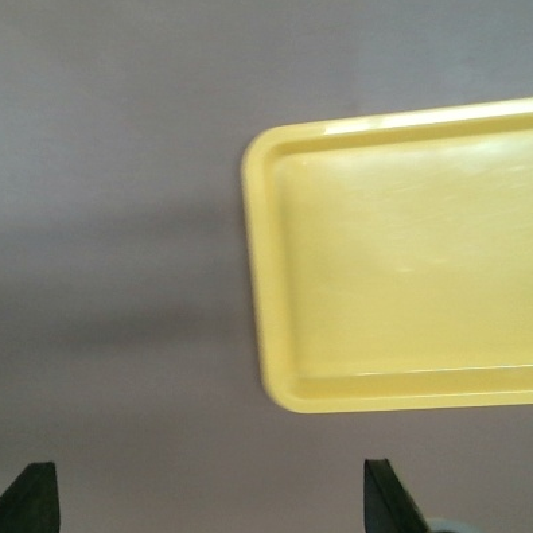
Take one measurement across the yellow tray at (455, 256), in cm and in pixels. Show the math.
Actual size ≈ 26.1 cm
Edges: (450, 108), (479, 404)
Size in pixels = √((479 − 450)² + (404 − 108)²) = 297 px
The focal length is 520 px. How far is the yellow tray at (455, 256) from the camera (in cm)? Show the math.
Distance = focal length × actual size / size in pixels = 520 × 26.1 / 297 = 45.7 cm
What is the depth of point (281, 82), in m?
0.46
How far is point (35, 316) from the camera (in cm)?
54.0
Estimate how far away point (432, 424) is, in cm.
50.8
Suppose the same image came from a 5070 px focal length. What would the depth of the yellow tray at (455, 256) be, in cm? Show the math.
Distance = focal length × actual size / size in pixels = 5070 × 26.1 / 297 = 445.5 cm
